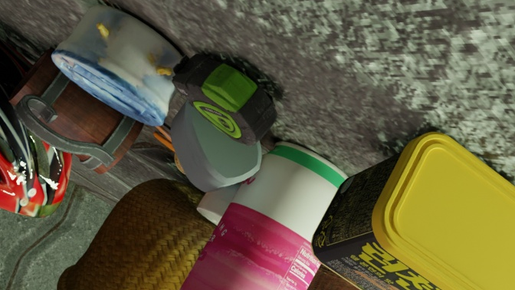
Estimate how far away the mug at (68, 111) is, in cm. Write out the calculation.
Edge pixels: (23, 79), (123, 157)
True size ≈ 12.4 cm
Size in the image = √((123 − 23)² + (157 − 79)²) = 127 px
Focal length ≈ 700 px
Distance = focal length × true size / size in the image = 700 × 12.4 / 127 = 68.3 cm
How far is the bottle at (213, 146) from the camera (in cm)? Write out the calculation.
Edge pixels: (172, 121), (258, 170)
True size ≈ 8.1 cm
Size in the image = √((258 − 172)² + (170 − 121)²) = 99 px
Distance = focal length × true size / size in the image = 700 × 8.1 / 99 = 57.3 cm
